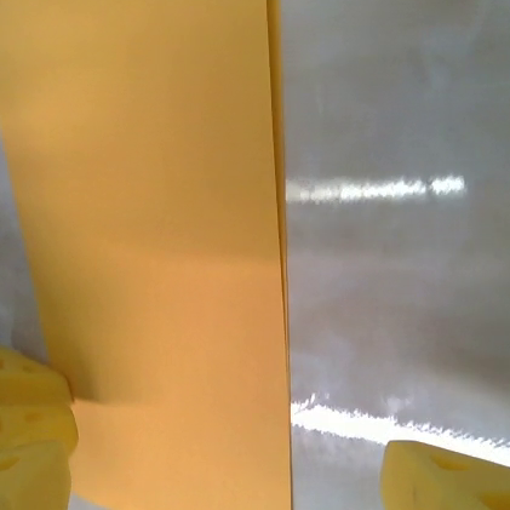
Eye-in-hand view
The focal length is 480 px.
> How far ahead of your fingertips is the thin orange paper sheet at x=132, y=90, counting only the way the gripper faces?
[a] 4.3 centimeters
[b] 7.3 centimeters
[b]
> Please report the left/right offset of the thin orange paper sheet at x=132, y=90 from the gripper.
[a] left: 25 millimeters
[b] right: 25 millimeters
[a]
